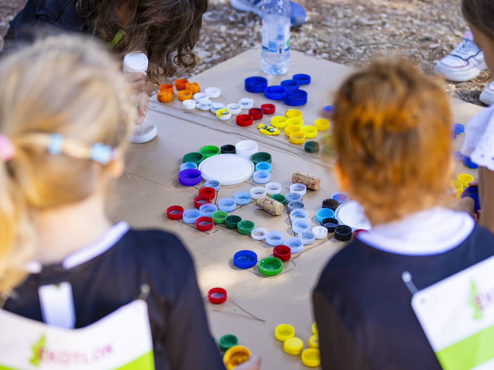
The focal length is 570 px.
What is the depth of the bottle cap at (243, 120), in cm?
268.6
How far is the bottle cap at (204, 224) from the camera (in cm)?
206.2
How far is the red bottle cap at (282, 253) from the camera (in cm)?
191.1
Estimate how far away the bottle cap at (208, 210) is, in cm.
215.4
